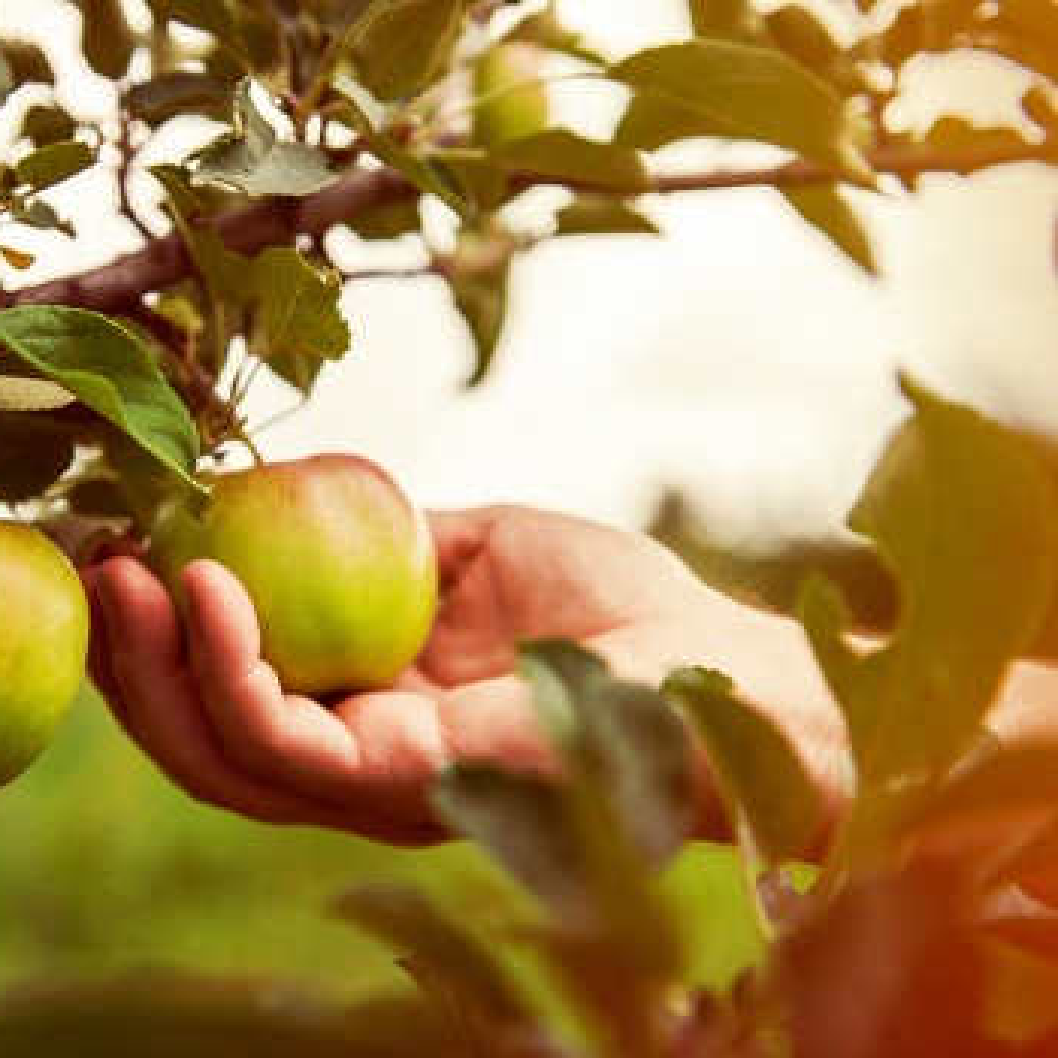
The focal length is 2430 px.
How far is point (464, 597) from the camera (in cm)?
82.2
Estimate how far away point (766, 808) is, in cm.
41.1
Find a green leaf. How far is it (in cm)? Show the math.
Pixel: (739, 104)
Edge pixels: (609, 74), (853, 131)
Size in pixels = sqrt((853 - 609)^2 + (131 - 74)^2) = 251 px
Physical size ≈ 6.5 cm
Depth = focal length * physical size / size in pixels = 2430 * 6.5 / 251 = 62.9 cm
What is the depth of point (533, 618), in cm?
79.8
